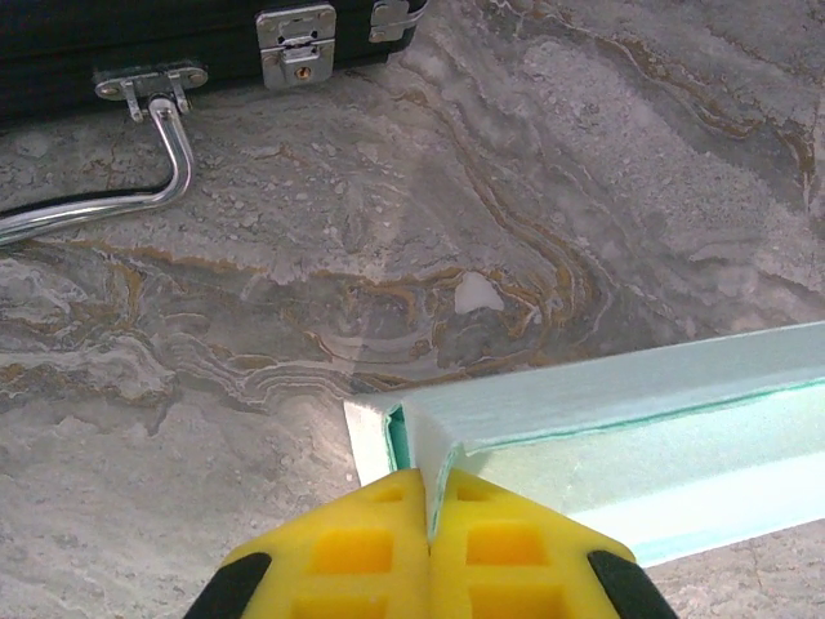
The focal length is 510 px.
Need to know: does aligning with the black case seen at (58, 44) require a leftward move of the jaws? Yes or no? Yes.
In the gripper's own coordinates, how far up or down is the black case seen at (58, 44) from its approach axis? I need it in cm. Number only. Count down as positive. -7.9
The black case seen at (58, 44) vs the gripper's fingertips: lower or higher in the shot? Higher.
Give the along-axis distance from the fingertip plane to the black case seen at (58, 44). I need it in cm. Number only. 9.6
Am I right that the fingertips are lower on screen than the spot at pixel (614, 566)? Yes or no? No.
